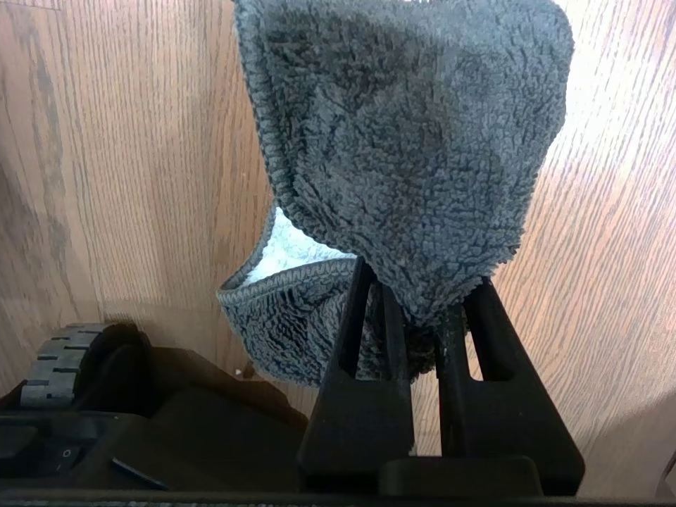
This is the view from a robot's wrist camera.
The depth of the wheel at 59,358 is 438mm.
The floor at 630,211 lies at roughly 410mm from the camera.
The distance between the lens and the point at 577,338 is 466mm.
In camera coordinates, the point at 166,155 has a depth of 440mm.
The distance between the lens and the point at 636,302 is 443mm.
